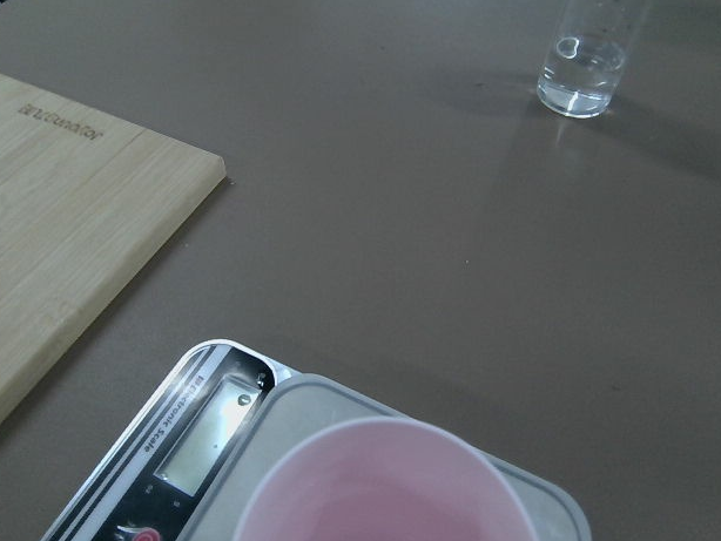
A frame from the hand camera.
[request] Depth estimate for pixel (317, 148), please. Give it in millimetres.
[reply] 404mm
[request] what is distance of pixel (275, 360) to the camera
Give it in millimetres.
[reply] 273mm
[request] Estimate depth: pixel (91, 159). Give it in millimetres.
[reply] 360mm
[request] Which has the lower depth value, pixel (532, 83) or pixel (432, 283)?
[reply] Pixel (432, 283)
